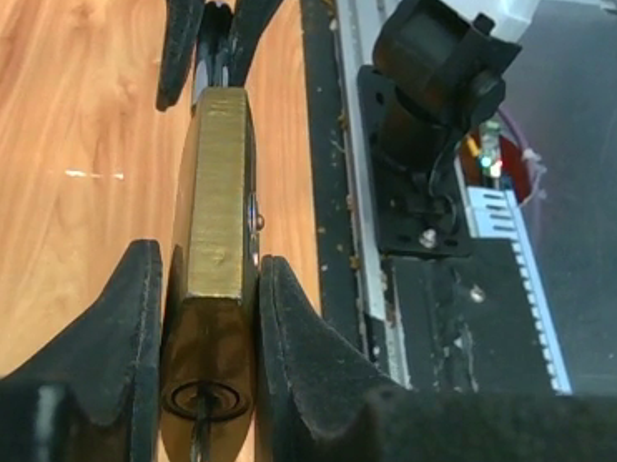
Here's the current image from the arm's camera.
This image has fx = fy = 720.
(1) What is the depth value of pixel (481, 235)? I need it in cm.
Solution: 56 centimetres.
(2) Estimate the distance from the camera to pixel (223, 238). I need it in cm.
Solution: 11 centimetres.
(3) Is the separation between pixel (306, 381) and the camera under 6.5 centimetres?
Solution: Nope.
(4) Is the gap between the camera and pixel (82, 150) smaller than 30 centimetres?
Solution: Nope.
